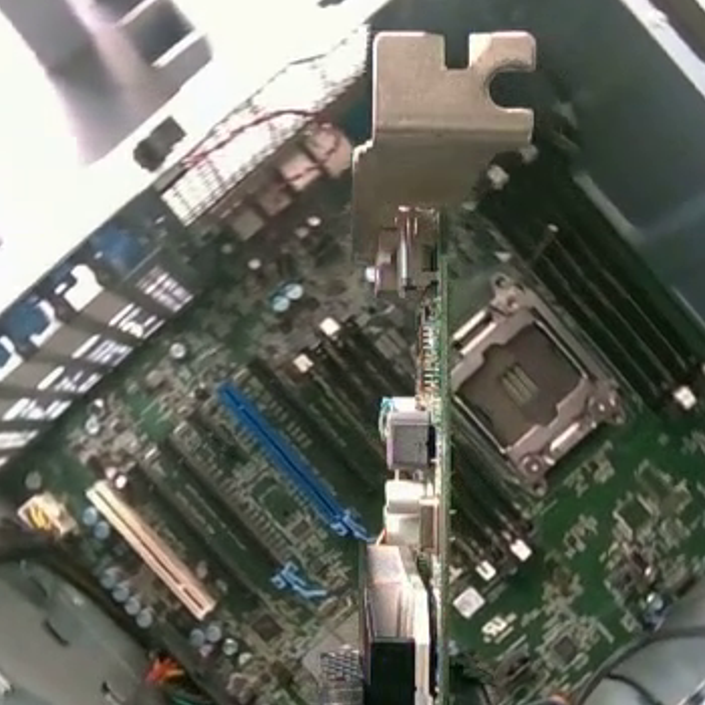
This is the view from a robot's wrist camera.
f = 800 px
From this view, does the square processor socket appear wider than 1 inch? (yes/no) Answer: yes
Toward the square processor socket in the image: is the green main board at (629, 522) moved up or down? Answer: up
